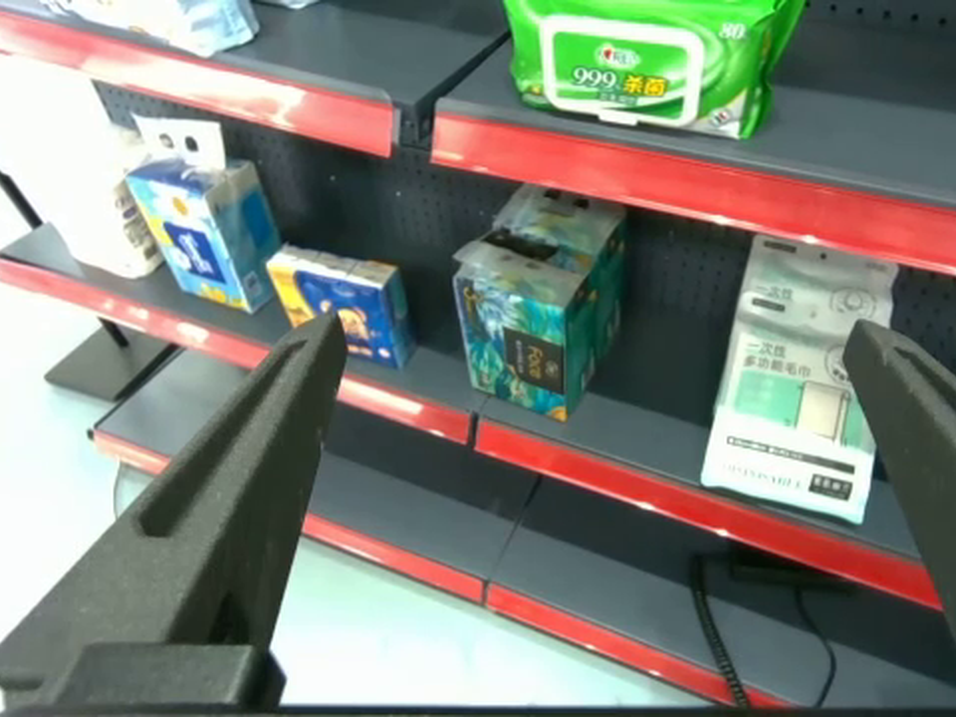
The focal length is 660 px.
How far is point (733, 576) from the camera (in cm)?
99.8
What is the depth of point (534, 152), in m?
0.485
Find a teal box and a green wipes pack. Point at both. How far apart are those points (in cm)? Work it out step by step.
Teal box: pixel (204, 206), depth ~ 75.6 cm
Green wipes pack: pixel (664, 62), depth ~ 43.1 cm
Offset in the image plane ~ 47.7 cm
Depth offset = 75.6 - 43.1 = 32.5 cm
Distance = sqrt(offset in the image plane**2 + depth offset**2) = sqrt(47.7**2 + 32.5**2) = 57.7 cm
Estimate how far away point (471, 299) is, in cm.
68.1
